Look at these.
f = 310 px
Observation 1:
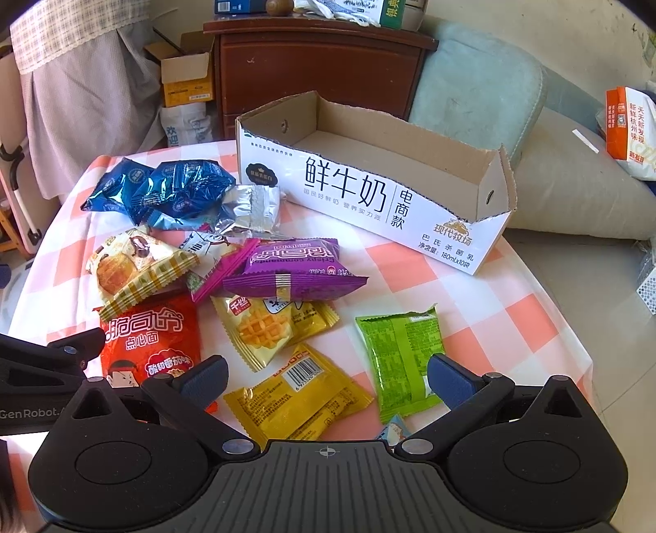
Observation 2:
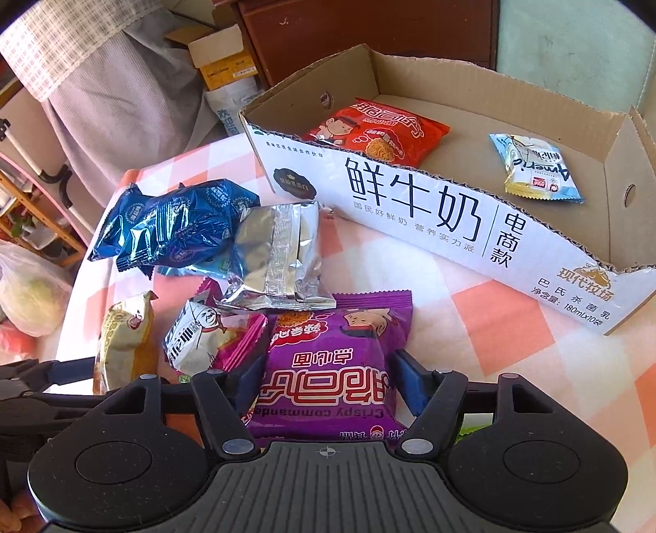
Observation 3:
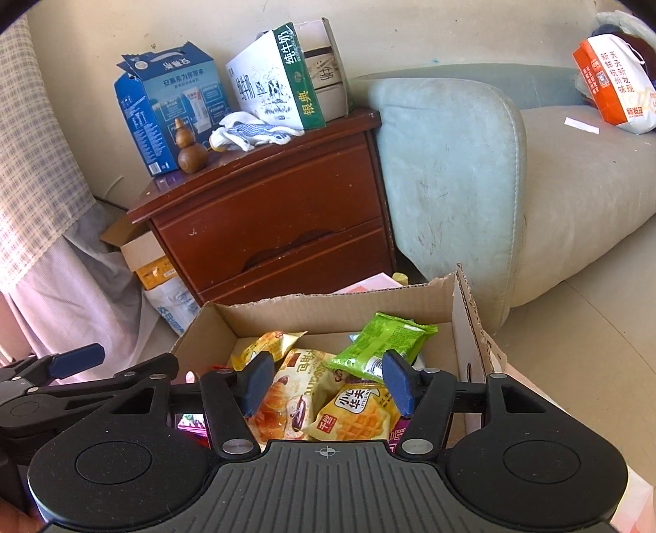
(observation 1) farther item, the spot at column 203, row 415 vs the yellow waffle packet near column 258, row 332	The yellow waffle packet near column 258, row 332.
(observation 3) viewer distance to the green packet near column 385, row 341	271 mm.
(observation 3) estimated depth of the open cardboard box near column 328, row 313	324 mm.
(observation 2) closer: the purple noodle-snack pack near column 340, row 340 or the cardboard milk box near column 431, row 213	The purple noodle-snack pack.
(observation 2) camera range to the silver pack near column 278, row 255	182 mm.
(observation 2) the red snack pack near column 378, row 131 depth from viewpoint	203 mm.
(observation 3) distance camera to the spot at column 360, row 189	578 mm.
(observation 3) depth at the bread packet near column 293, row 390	247 mm.
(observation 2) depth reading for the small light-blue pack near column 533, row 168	177 mm.
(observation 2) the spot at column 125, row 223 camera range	213 mm.
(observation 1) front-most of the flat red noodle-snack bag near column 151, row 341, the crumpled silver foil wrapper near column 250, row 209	The flat red noodle-snack bag.
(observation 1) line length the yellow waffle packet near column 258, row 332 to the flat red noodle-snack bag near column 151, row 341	79 mm.
